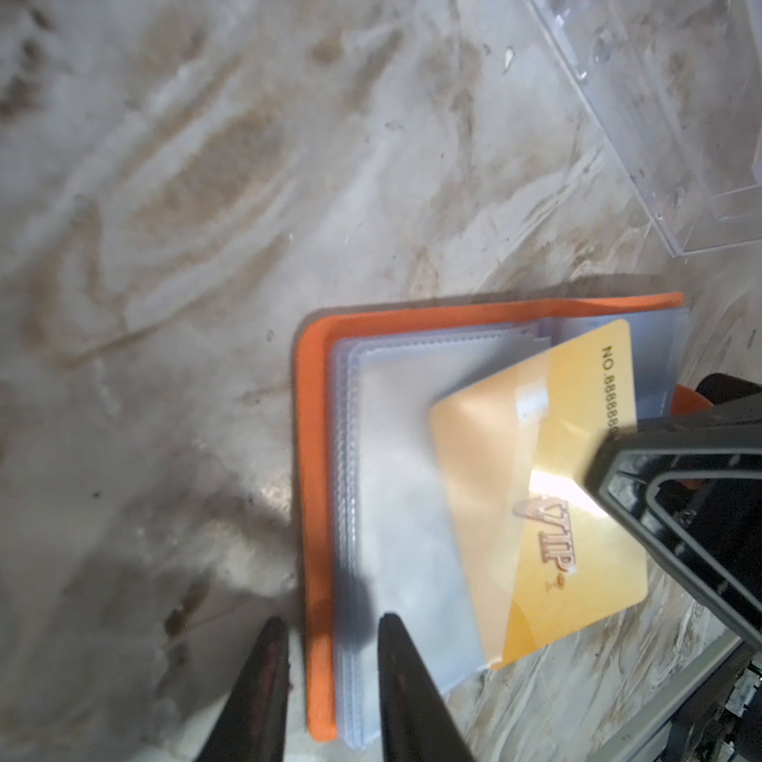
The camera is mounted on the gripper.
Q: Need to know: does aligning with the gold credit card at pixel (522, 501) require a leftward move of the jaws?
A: No
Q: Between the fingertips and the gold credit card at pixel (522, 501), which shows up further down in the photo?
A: In the photo, the fingertips appear further down.
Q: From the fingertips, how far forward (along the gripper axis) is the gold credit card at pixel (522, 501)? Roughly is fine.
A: 3 centimeters more.
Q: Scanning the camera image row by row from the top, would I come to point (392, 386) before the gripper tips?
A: Yes.
